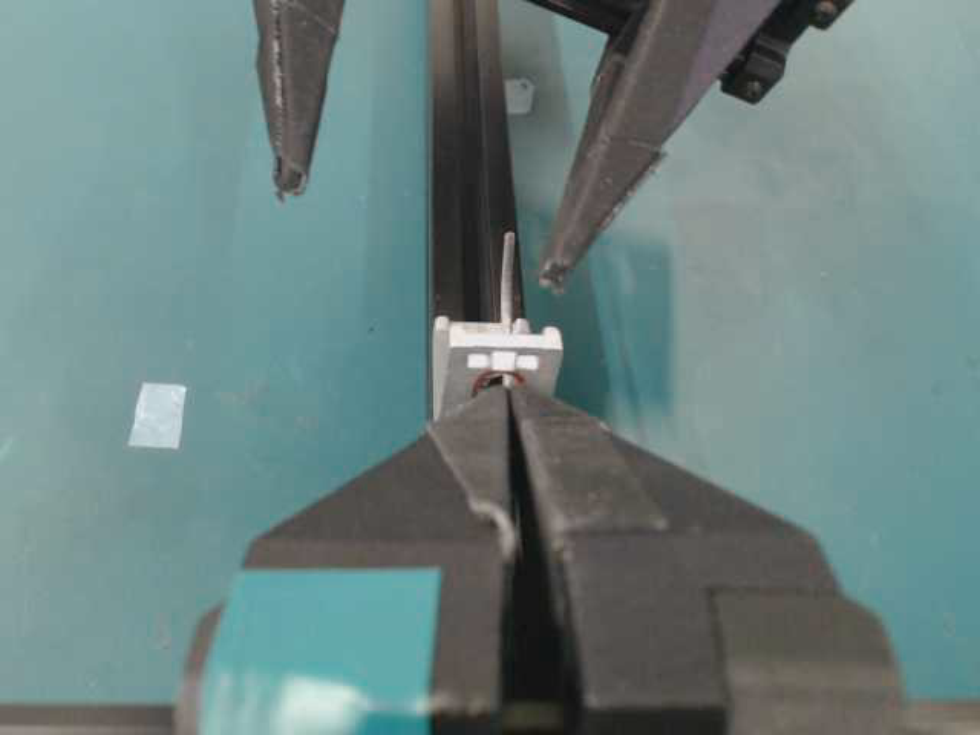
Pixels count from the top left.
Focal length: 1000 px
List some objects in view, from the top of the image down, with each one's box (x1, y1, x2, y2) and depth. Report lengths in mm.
1. black metal rail: [429, 0, 518, 322], 231 mm
2. white tape piece: [129, 383, 187, 450], 223 mm

